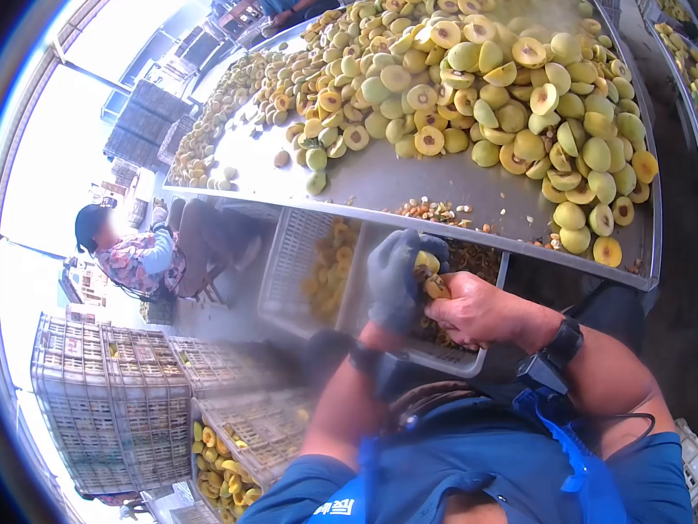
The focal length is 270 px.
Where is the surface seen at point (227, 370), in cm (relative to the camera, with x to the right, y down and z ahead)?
(-47.1, 39.5, 87.8)

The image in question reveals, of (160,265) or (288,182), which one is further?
(160,265)

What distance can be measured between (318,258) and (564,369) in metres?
0.892

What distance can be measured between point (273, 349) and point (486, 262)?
3.565 feet

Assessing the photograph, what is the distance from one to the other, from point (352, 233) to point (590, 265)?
77.5 cm

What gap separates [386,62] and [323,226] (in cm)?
70.2

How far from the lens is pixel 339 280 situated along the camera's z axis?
3.119ft

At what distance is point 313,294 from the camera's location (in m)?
1.020

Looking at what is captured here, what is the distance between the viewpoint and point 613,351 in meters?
0.187

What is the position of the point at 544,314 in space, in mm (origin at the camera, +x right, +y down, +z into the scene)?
(213, 59, 235)

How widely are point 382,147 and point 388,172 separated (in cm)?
8.3

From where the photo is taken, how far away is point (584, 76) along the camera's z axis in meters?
0.240

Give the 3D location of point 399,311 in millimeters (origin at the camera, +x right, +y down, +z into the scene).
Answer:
(61, 60, 318)

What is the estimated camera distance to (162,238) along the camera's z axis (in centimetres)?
113.4

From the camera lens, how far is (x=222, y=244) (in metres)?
1.393

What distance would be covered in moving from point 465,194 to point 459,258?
0.375 meters

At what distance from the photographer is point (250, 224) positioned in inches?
54.27

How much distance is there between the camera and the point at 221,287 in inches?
64.52

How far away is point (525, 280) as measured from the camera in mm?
645
